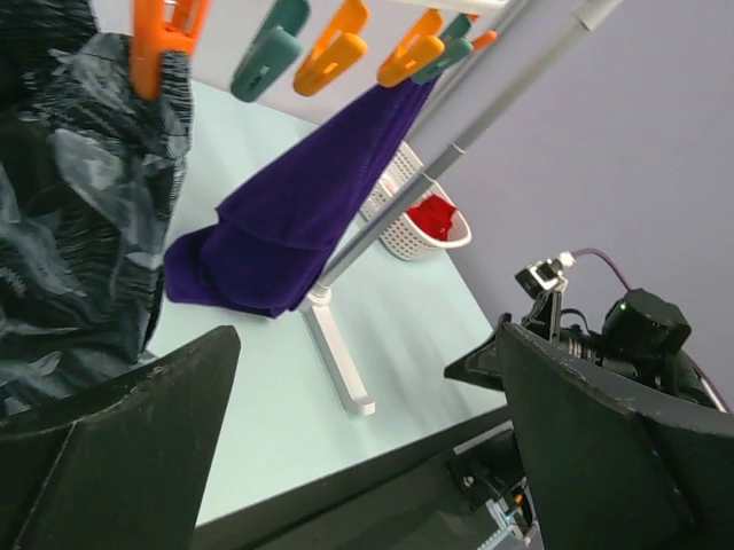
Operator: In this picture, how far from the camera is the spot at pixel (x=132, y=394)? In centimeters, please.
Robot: 9.0 centimeters
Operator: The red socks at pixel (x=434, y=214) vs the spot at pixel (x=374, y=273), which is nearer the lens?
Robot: the spot at pixel (x=374, y=273)
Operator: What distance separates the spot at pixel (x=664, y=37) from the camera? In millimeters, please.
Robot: 798 millimeters
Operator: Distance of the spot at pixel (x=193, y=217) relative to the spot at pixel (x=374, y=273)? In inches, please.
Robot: 12.7 inches
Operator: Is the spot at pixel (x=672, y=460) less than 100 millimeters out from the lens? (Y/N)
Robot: Y
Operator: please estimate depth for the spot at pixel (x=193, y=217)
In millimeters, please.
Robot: 581 millimeters
